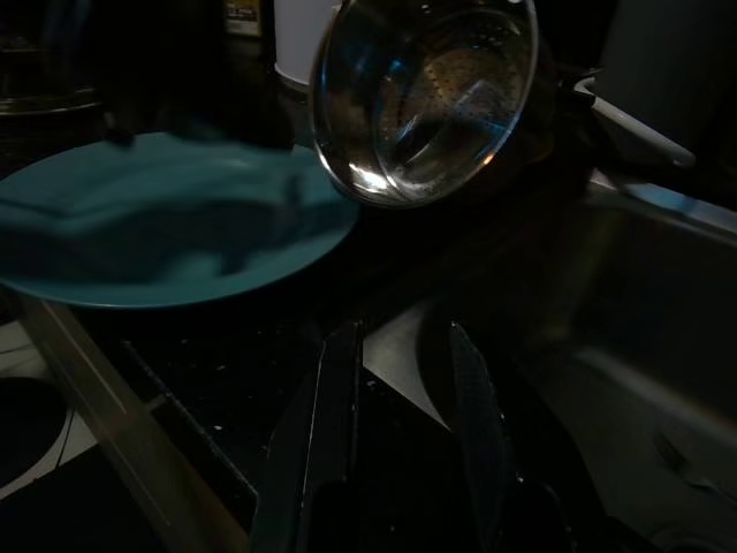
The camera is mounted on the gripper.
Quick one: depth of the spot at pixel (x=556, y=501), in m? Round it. 0.06 meters.
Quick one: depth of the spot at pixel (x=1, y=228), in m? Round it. 0.23 meters.
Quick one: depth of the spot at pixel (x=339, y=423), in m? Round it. 0.08 meters.
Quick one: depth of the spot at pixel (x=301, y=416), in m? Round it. 0.08 meters.
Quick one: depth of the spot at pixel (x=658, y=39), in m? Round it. 0.38 meters.
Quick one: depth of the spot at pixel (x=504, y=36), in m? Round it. 0.27 meters.
